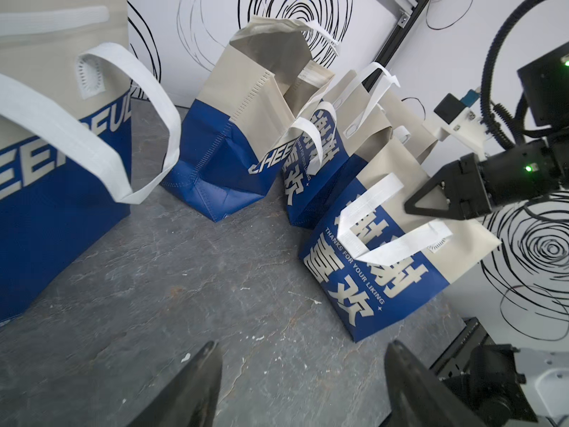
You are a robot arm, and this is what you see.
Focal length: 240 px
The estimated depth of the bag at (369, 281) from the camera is 365 millimetres.
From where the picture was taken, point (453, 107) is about 279 millimetres away.
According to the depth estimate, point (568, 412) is 268 millimetres from the camera.
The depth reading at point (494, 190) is 249 millimetres.
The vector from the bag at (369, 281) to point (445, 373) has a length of 275 millimetres.
